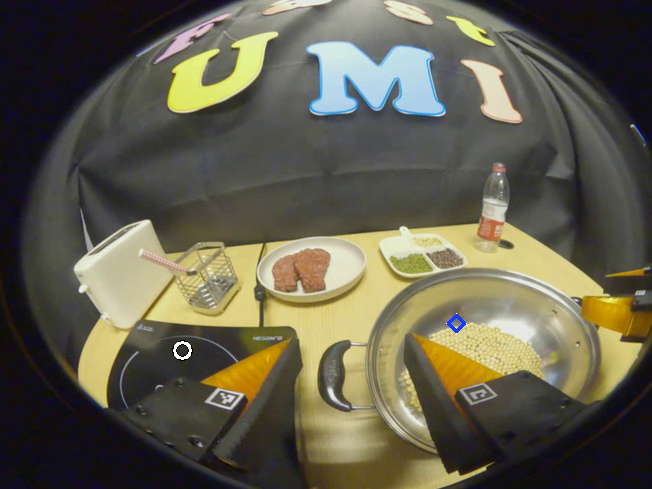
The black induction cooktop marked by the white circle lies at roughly 19.3 cm from the camera.
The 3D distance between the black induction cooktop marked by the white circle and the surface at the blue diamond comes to 34.6 cm.
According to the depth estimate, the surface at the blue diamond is 22.2 cm from the camera.
